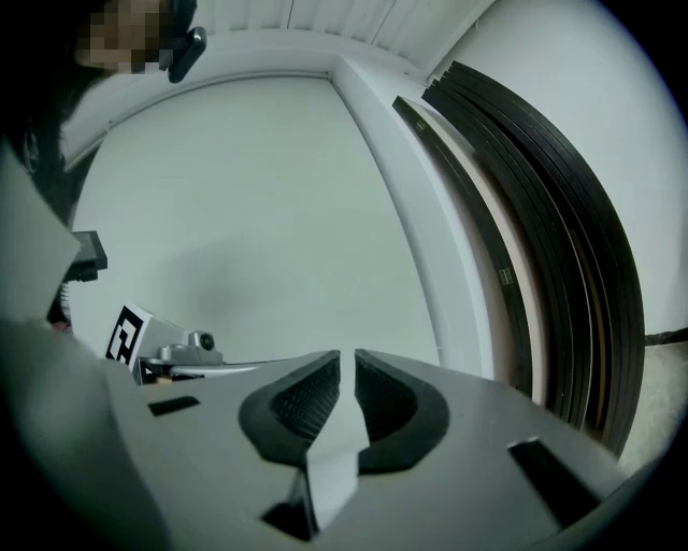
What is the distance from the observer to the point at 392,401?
0.214 ft
